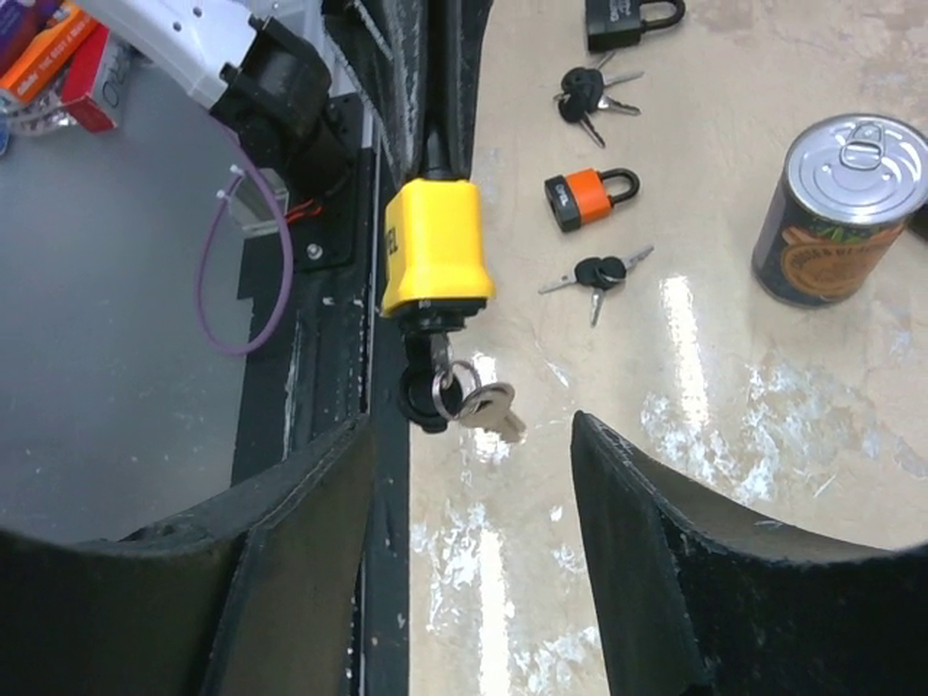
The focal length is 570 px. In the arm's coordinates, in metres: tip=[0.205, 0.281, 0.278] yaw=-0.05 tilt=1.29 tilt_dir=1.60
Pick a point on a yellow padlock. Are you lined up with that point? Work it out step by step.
Yellow padlock: at (431, 245)
Where the gripper would land, going straight down: (569, 531)
Error right in the picture ≈ -0.007 m
Error up in the picture ≈ 0.046 m
Picture right, in the arm's axes = (cos(yaw), sin(yaw)) = (cos(-0.05), sin(-0.05)) = (0.999, -0.050)
Picture up, in the arm's axes = (-sin(yaw), cos(yaw)) = (0.050, 0.999)
Move = error right × picture right + error up × picture up = -0.007 × (0.999, -0.050) + 0.046 × (0.050, 0.999) = (-0.005, 0.046) m
New position = tip + move = (0.205, 0.281) + (-0.005, 0.046) = (0.200, 0.327) m
Distance to move = √((-0.005)² + 0.046²) = 0.046 m
Lined up (within 0.02 m)? 0.046 ≥ 0.02, so no
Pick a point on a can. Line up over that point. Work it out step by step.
Can: at (840, 212)
Where the gripper would land, going straight down: (569, 531)
Error right in the picture ≈ 0.166 m
Error up in the picture ≈ 0.149 m
Picture right, in the arm's axes = (cos(yaw), sin(yaw)) = (cos(-0.05), sin(-0.05)) = (0.999, -0.050)
Picture up, in the arm's axes = (-sin(yaw), cos(yaw)) = (0.050, 0.999)
Move = error right × picture right + error up × picture up = 0.166 × (0.999, -0.050) + 0.149 × (0.050, 0.999) = (0.173, 0.141) m
New position = tip + move = (0.205, 0.281) + (0.173, 0.141) = (0.378, 0.422) m
Distance to move = √(0.173² + 0.141²) = 0.223 m
Already lined up (within 0.02 m)? 0.223 ≥ 0.02, so no
